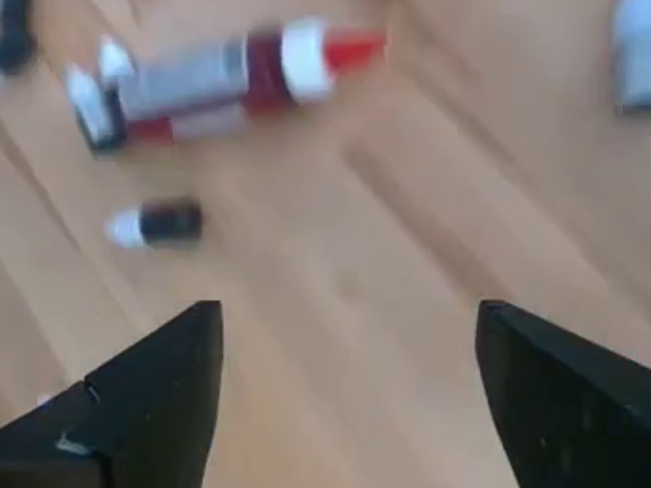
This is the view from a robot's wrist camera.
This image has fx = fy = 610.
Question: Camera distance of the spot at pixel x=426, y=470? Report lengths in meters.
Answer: 0.237 meters.

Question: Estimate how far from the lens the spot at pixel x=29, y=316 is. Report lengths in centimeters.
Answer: 32.2 centimeters.

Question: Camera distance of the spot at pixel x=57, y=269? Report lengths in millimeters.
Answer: 317 millimeters.

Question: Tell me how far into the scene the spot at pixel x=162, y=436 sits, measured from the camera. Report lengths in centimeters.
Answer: 7.1 centimeters.

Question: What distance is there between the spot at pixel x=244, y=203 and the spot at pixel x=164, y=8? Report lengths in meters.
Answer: 0.112 meters.

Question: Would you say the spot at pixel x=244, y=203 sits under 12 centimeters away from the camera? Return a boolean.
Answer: False

